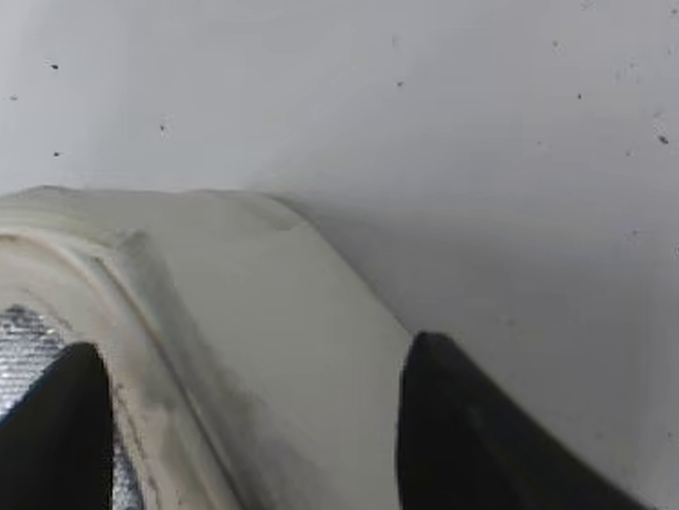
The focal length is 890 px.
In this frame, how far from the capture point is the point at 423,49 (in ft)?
0.849

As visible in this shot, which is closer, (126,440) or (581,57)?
(126,440)

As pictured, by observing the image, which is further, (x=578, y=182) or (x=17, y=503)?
(x=578, y=182)

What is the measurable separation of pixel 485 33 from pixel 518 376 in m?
0.098

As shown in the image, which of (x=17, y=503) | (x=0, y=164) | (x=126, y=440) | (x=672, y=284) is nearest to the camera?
(x=17, y=503)

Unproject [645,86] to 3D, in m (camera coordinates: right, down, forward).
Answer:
(0.080, -0.045, 0.243)

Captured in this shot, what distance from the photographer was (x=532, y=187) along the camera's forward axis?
0.836ft

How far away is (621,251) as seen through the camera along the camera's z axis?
0.820 ft

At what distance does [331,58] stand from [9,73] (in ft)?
0.377

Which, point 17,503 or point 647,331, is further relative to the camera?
point 647,331

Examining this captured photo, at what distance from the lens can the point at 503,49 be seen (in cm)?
25.3

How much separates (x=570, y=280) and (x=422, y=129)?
0.195 feet

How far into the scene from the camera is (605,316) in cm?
25.3

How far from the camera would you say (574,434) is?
25.9 cm

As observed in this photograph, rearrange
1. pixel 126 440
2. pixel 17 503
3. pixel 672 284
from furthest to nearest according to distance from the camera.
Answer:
pixel 672 284
pixel 126 440
pixel 17 503

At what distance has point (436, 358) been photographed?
0.111 meters

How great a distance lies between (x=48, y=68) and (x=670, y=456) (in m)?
0.224

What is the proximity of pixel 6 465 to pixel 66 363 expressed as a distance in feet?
0.076

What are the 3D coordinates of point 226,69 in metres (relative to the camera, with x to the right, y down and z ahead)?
(-0.036, -0.058, 0.276)

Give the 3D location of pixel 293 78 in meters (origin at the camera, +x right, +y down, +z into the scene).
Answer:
(-0.014, -0.054, 0.270)

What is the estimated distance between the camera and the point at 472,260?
0.261 m

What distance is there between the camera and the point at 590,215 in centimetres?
25.1
